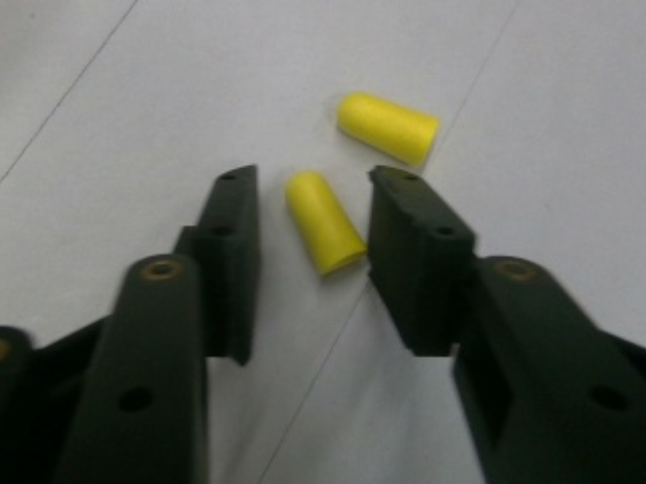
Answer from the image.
Prompt: How much distance separates the camera from the spot at pixel <303, 261>, in centimeters? Answer in JSON.
Response: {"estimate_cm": 10.9}

Prompt: Tell me how far into the scene the spot at pixel <198, 119> sits, measured from the camera. In centimeters, please. Answer in JSON.
Response: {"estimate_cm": 11.2}

Prompt: distance camera the spot at pixel <190, 364>
In centimeters, please. Answer in JSON.
Response: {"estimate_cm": 5.4}

Prompt: Along the viewing direction, how far away is the spot at pixel <221, 450>, in centimeters? Answer in JSON.
Response: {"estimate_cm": 9.8}

Prompt: Say how much deeper the spot at pixel <23, 178> sits than the spot at pixel <491, 329>. In centimeters, please. Answer in JSON.
Response: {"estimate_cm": 3.8}

Prompt: how far away is the spot at pixel <114, 150> from the camera in this shot
In centimeters, please. Answer in JSON.
Response: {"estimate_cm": 10.8}

